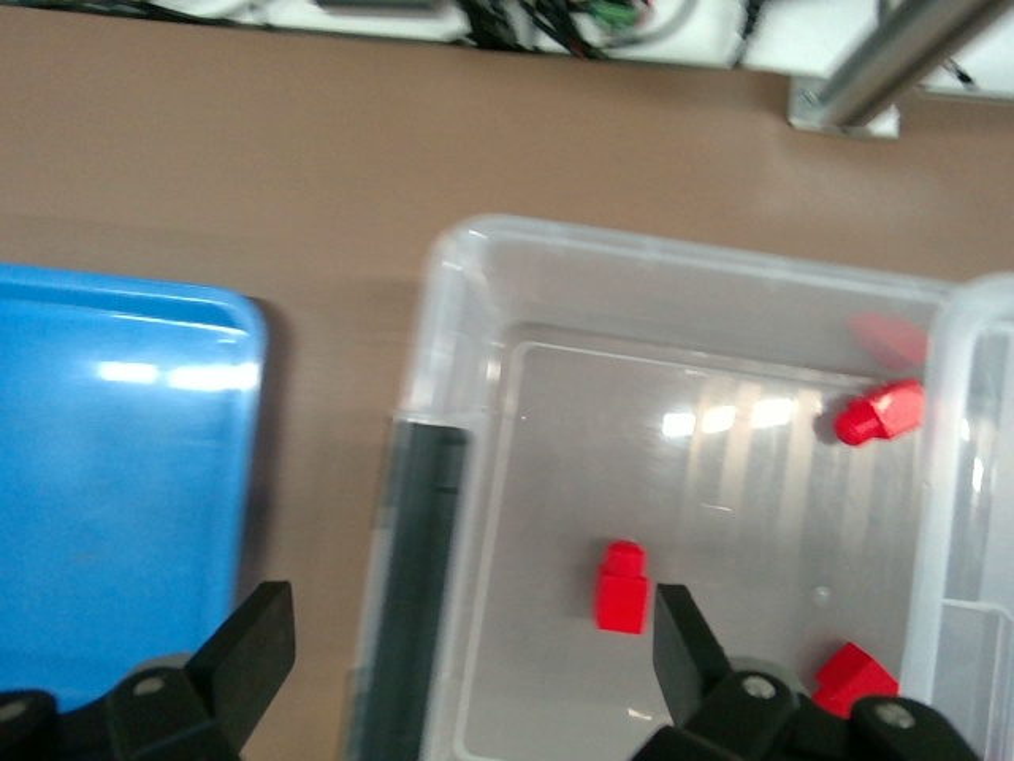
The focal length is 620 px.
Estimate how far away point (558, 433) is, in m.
0.45
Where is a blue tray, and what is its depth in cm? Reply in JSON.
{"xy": [132, 376], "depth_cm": 45.6}
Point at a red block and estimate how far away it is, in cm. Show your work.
Location: (621, 590)
Opposite edges: (618, 632), (627, 540)
Size in the image = √((627 − 618)² + (632 − 540)²) = 92 px
Actual size ≈ 6.2 cm
Distance from the camera = focal length × actual size / size in the image = 620 × 6.2 / 92 = 41.8 cm
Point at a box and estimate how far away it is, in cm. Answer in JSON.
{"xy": [610, 387], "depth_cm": 45.2}
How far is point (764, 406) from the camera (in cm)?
45.1
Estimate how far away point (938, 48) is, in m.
0.34
